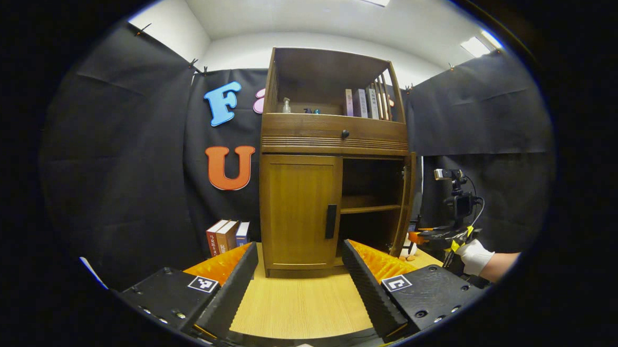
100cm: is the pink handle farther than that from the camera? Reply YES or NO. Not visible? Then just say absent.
absent

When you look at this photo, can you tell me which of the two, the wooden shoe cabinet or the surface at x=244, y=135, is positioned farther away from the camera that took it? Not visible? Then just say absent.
The surface at x=244, y=135

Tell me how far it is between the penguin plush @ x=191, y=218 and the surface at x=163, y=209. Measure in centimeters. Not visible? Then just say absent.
absent

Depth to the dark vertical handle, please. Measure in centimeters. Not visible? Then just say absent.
~54.0cm

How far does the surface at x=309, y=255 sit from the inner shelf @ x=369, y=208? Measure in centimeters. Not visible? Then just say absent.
~30.1cm

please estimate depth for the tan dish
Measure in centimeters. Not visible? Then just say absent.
absent

